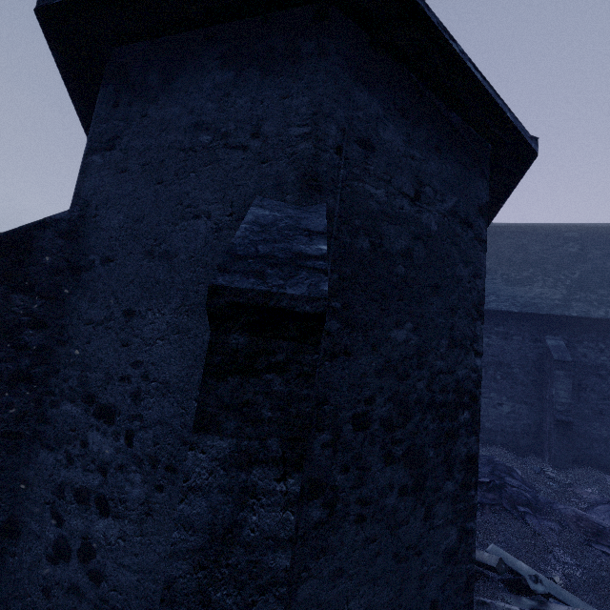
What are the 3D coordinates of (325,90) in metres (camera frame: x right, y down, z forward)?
(0.21, -2.16, 3.06)

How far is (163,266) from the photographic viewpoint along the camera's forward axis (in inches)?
124

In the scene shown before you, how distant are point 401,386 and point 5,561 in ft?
14.4

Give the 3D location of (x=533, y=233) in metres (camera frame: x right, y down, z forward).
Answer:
(13.86, -4.37, 18.52)

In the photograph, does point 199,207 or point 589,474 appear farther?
point 589,474

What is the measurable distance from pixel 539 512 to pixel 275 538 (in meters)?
9.65

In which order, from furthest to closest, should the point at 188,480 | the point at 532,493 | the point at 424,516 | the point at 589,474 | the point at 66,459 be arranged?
the point at 589,474 → the point at 532,493 → the point at 424,516 → the point at 66,459 → the point at 188,480

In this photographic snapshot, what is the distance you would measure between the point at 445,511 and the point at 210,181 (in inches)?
185

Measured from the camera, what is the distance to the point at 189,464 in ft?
5.33

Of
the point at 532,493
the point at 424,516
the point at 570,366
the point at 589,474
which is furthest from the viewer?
the point at 570,366

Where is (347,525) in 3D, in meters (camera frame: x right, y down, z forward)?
(0.40, 2.09, 2.89)

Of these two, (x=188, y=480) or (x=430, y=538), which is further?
(x=430, y=538)

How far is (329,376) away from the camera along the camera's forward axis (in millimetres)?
2881

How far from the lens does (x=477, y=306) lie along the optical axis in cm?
438

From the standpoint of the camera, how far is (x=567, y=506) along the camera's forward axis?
8266 mm

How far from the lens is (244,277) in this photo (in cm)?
180

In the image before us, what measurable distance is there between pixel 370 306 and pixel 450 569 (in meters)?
3.41

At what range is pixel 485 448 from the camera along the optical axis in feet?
45.8

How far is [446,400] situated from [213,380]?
3.24 meters

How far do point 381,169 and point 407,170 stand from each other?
0.46 m

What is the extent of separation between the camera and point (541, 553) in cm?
621

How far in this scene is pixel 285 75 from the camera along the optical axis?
10.3 feet

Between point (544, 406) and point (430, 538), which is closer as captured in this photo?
point (430, 538)
